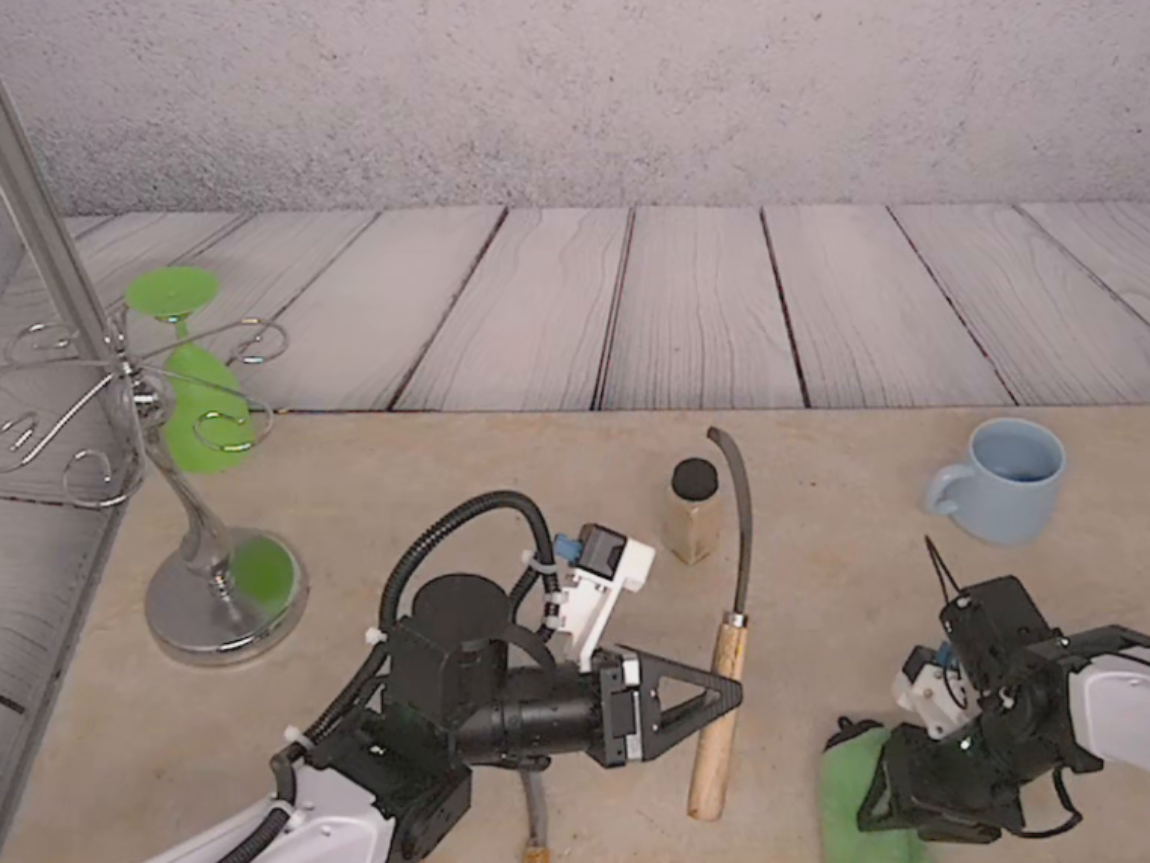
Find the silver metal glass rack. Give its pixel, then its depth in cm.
(218, 595), 107.0 cm
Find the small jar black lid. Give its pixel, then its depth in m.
(690, 492), 1.051 m
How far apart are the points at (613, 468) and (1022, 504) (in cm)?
41.2
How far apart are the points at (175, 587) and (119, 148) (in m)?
0.403
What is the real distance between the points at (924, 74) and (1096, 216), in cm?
24.2
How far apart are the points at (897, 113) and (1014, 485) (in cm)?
36.4
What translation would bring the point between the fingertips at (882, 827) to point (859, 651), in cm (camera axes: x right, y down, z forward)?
1.7, -11.9, 16.1
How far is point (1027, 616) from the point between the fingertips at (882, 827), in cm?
22.8
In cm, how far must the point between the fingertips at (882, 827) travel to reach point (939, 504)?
34.8
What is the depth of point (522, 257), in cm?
112.0
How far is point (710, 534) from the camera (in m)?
1.113
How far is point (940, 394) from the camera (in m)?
1.259
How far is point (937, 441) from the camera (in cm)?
123.1
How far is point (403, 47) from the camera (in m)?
0.963
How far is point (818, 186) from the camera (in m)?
1.068
